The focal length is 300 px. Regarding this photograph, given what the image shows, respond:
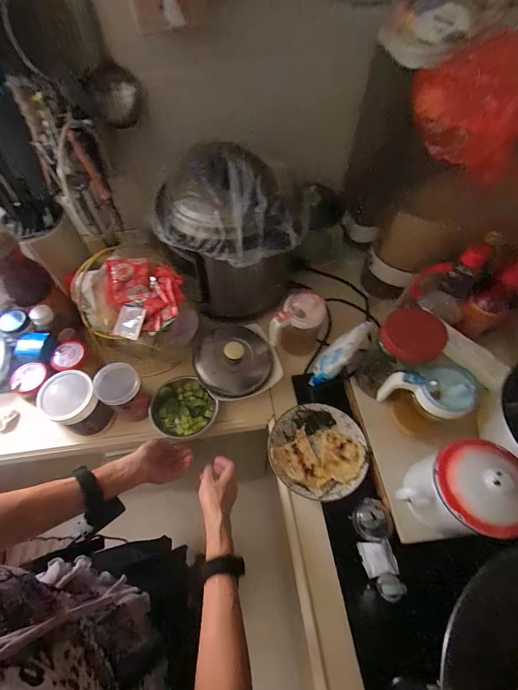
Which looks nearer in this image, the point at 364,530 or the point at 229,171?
the point at 364,530

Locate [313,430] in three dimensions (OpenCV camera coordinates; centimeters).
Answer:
(10.4, 17.5, 59.8)

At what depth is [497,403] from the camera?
50.4cm

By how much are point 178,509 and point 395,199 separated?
3.861 ft

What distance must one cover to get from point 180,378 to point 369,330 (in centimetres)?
39.5

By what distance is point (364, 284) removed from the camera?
0.790 m

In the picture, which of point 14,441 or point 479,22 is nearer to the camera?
point 479,22

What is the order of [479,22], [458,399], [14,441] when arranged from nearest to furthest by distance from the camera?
[458,399]
[479,22]
[14,441]

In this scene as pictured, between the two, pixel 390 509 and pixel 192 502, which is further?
pixel 192 502

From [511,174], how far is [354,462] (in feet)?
1.770

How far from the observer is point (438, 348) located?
50.6 centimetres

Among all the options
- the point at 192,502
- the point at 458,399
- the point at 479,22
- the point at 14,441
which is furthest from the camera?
the point at 192,502

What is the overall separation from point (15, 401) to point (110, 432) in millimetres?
229

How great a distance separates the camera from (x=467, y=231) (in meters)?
0.645

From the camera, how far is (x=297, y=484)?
53.1 centimetres

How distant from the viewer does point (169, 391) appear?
0.645 metres

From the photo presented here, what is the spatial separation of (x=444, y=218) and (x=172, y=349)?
60.1 centimetres

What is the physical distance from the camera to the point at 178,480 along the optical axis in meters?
1.148

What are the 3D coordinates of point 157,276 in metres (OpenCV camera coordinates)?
(-0.203, -0.129, 0.607)

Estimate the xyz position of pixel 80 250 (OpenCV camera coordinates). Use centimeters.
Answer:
(-37.3, -19.0, 63.4)

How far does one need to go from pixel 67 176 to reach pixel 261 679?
1644mm

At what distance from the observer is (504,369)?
1.702 feet

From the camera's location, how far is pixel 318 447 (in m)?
0.584
